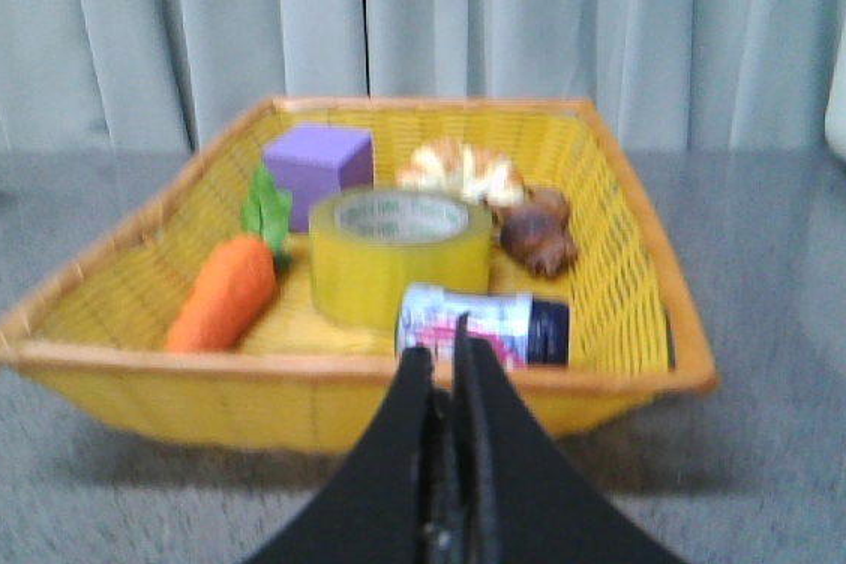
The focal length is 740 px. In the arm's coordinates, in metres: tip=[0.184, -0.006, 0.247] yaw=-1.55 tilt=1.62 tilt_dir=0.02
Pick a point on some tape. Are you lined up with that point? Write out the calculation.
Tape: at (371, 246)
Going straight down, the gripper lands: below the image
Offset right in the image ≈ -0.043 m
Offset up in the image ≈ 0.269 m
Image right, in the arm's axes = (cos(yaw), sin(yaw)) = (cos(-1.55), sin(-1.55)) = (0.021, -1.000)
Image up, in the arm's axes = (-sin(yaw), cos(yaw)) = (1.000, 0.021)
Move = offset right × image right + offset up × image up = -0.043 × (0.021, -1.000) + 0.269 × (1.000, 0.021) = (0.268, 0.049) m
Goal = tip + move = (0.184, -0.006) + (0.268, 0.049) = (0.452, 0.043) m
Length of the move = √(0.268² + 0.049²) = 0.272 m
Lined up (within 0.02 m)? 0.272 ≥ 0.02, so no
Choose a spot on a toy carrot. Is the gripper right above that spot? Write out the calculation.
Toy carrot: at (234, 287)
Going straight down, the gripper lands: below the image
Offset right in the image ≈ -0.120 m
Offset up in the image ≈ 0.272 m
Image right, in the arm's axes = (cos(yaw), sin(yaw)) = (cos(-1.55), sin(-1.55)) = (0.021, -1.000)
Image up, in the arm's axes = (-sin(yaw), cos(yaw)) = (1.000, 0.021)
Move = offset right × image right + offset up × image up = -0.120 × (0.021, -1.000) + 0.272 × (1.000, 0.021) = (0.269, 0.126) m
Goal = tip + move = (0.184, -0.006) + (0.269, 0.126) = (0.453, 0.120) m
Length of the move = √(0.269² + 0.126²) = 0.297 m
Lined up (within 0.02 m)? 0.297 ≥ 0.02, so no
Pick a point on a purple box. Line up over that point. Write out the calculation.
Purple box: at (314, 162)
Going straight down, the gripper lands: below the image
Offset right in the image ≈ -0.092 m
Offset up in the image ≈ 0.387 m
Image right, in the arm's axes = (cos(yaw), sin(yaw)) = (cos(-1.55), sin(-1.55)) = (0.021, -1.000)
Image up, in the arm's axes = (-sin(yaw), cos(yaw)) = (1.000, 0.021)
Move = offset right × image right + offset up × image up = -0.092 × (0.021, -1.000) + 0.387 × (1.000, 0.021) = (0.385, 0.100) m
Goal = tip + move = (0.184, -0.006) + (0.385, 0.100) = (0.569, 0.094) m
Length of the move = √(0.385² + 0.100²) = 0.398 m
Lined up already (within 0.02 m)? 0.398 ≥ 0.02, so no
